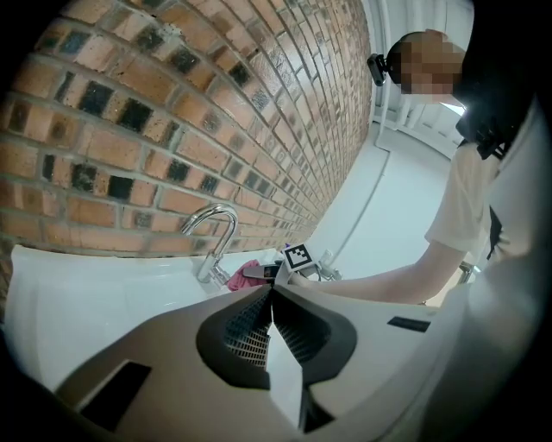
(1) Of the point at (169,130) and the point at (300,281), is the latter farther from the camera? Answer yes or no.
Solution: Yes.
(2) Of the point at (368,237) and the point at (271,215), is the latter farther from the camera? Answer yes or no.
Solution: No.
(3) Of the point at (247,138) and the point at (223,225), is the latter farther from the camera? Answer yes or no.
Solution: Yes.
(4) how far apart the point at (223,225) and the point at (169,130)
Solution: Approx. 29.4 cm.
(5) camera to the point at (311,243) distance pls
Solution: Approx. 152.6 cm.
(6) Measure the point at (247,138) to the point at (300,281), straight line.
Solution: Approx. 36.5 cm.
